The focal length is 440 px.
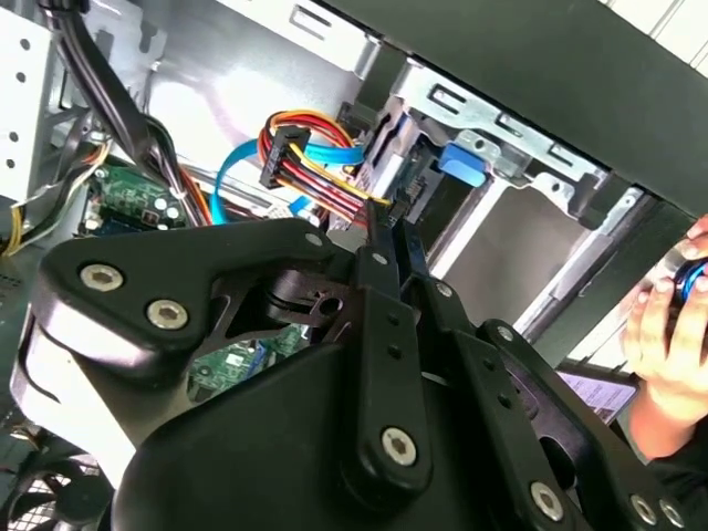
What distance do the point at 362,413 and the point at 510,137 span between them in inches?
4.47

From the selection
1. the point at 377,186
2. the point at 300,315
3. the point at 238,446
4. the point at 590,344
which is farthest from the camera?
the point at 590,344

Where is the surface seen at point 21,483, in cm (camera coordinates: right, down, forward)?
(-24.5, 16.4, 32.1)

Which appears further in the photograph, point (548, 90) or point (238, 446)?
point (548, 90)

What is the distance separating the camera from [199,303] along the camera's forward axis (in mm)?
75

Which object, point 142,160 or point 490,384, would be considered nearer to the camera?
point 490,384

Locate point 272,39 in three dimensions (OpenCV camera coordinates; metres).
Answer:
(-0.051, -0.142, 0.276)

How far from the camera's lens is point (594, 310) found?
0.576 ft

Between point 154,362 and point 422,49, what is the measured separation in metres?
0.110

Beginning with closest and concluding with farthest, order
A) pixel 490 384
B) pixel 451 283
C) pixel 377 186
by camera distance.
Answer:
pixel 490 384 → pixel 377 186 → pixel 451 283

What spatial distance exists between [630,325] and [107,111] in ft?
1.441

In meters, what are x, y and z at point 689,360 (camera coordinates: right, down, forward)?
(0.286, 0.083, 0.367)

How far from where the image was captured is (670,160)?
0.480ft

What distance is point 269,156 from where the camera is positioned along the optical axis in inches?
6.19

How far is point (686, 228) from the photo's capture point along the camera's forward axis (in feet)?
0.519

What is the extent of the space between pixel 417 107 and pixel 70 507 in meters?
0.368

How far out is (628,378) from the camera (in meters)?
0.447

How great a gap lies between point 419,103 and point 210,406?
0.361ft

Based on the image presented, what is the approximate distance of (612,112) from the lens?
0.452ft

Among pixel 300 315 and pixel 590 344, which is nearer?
pixel 300 315

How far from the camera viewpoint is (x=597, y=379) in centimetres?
43.4

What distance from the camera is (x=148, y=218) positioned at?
0.308 m

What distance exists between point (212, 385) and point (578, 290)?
334 mm
